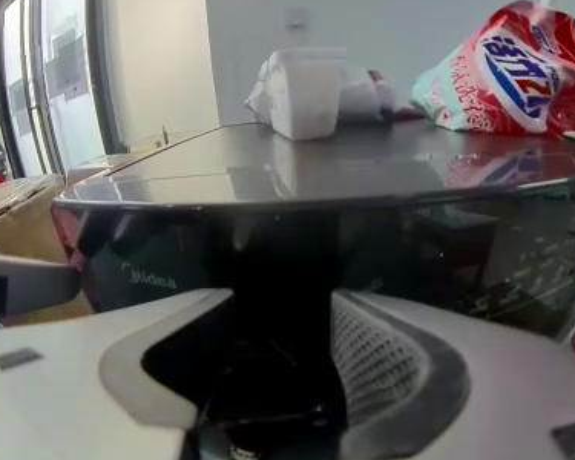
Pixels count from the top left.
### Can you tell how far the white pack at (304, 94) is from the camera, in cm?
20cm

